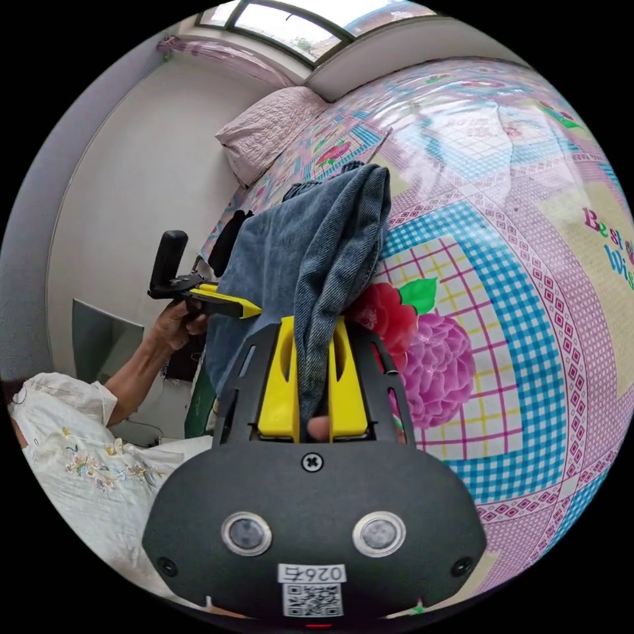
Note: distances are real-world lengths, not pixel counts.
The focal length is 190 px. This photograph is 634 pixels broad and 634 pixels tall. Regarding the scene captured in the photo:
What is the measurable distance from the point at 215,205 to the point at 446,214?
7.347 feet

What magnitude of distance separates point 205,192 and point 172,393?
7.924ft

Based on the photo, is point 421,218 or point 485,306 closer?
point 485,306

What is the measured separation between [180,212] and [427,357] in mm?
2326

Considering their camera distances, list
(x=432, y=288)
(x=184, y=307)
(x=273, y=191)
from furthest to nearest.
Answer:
(x=273, y=191) > (x=184, y=307) > (x=432, y=288)

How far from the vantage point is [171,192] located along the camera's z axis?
1.264 m

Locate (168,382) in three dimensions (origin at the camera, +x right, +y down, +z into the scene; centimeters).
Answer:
(-186.5, 73.1, 182.1)

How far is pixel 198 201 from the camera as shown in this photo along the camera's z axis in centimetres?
148.3

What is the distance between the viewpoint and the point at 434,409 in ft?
0.386

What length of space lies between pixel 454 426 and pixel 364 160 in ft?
1.459

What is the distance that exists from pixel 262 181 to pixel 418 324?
1.564 meters

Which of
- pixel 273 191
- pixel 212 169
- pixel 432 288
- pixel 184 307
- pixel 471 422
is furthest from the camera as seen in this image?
pixel 212 169

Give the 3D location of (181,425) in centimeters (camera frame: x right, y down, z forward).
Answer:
(-196.4, 147.8, 203.7)

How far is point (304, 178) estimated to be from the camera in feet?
1.615

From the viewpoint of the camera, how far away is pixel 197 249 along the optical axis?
5.762 feet

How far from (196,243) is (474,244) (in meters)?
2.325

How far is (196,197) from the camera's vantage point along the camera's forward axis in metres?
1.448

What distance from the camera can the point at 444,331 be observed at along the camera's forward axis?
0.130m

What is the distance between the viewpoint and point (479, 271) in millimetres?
117

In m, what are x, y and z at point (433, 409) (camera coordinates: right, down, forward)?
(0.089, 0.066, 0.118)

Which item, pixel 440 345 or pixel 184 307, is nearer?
pixel 440 345

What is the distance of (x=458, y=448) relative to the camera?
0.093 m

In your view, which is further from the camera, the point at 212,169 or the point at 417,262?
the point at 212,169
